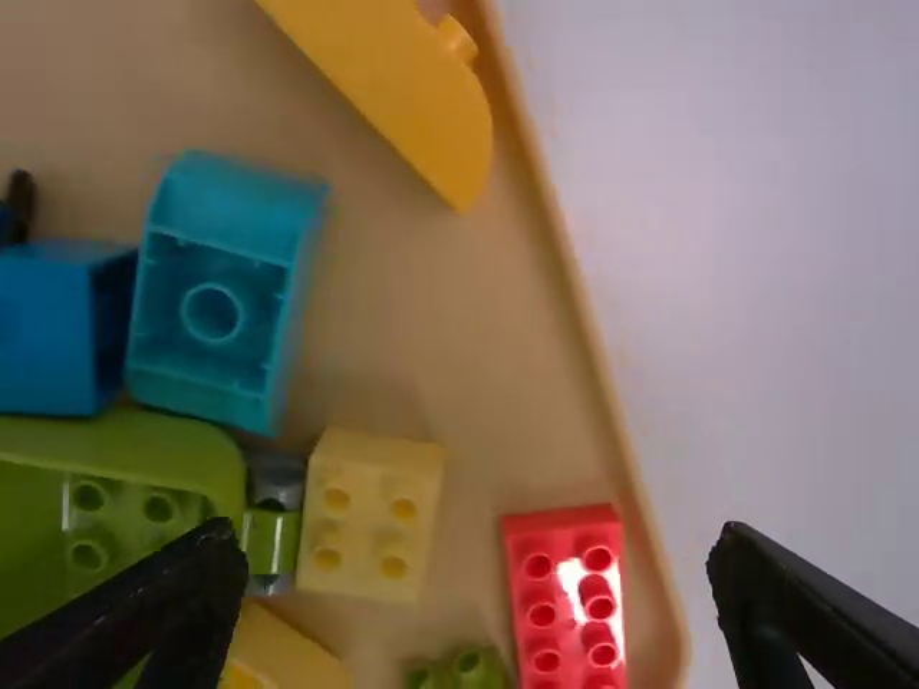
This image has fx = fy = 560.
Not the length, the width: how wide is the pale yellow block at (371, 514)? Reply in plain English. Answer: It measures about 3.2 centimeters.
Tell me the distance between the camera and the teal block at (223, 287). Reply in plain English. Answer: Somewhere near 11.9 centimeters.
Please estimate how far the red block at (570, 592) lies from the teal block at (223, 287). Reply in plain English. Answer: Close to 12.2 centimeters.
Roughly how far is the pale yellow block at (371, 514) from the blue block at (50, 327) in the actual scene? Reply in plain English. Answer: 7.9 centimeters or so.
